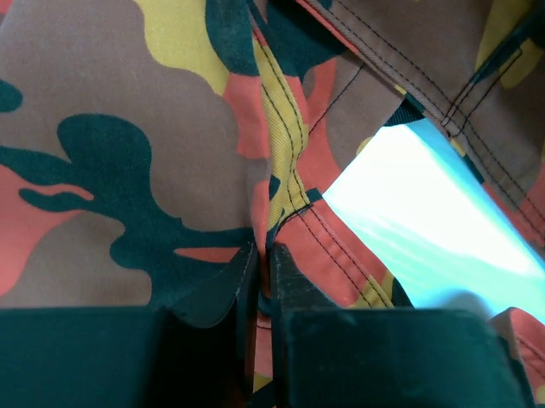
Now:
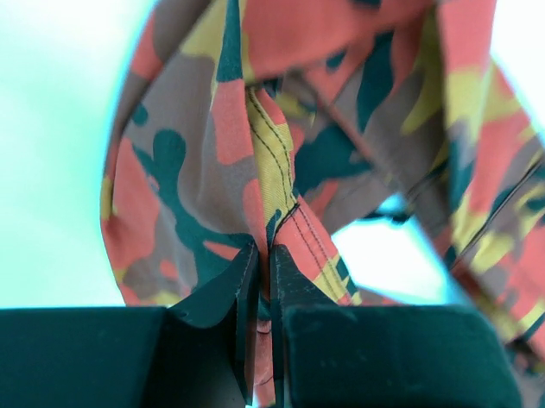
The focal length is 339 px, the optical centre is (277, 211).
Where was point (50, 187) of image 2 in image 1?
out of view
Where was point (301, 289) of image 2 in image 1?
on the gripper
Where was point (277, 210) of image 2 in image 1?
moved
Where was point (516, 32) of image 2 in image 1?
out of view
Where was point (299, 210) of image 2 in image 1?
moved
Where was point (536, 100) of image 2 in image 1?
out of view
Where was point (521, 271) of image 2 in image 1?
out of view
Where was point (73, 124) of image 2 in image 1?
out of view
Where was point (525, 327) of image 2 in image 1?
out of view
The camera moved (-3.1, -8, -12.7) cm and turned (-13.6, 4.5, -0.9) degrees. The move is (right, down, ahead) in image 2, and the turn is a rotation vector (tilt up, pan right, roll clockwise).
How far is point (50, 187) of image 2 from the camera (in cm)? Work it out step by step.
Same point in image 1: out of view, so can't triangulate
Depth by eye ≈ 23.7 cm
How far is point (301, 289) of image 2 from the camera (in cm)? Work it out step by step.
Same point in image 1: it moves with the camera, so can't triangulate
Depth by eye ≈ 9.0 cm
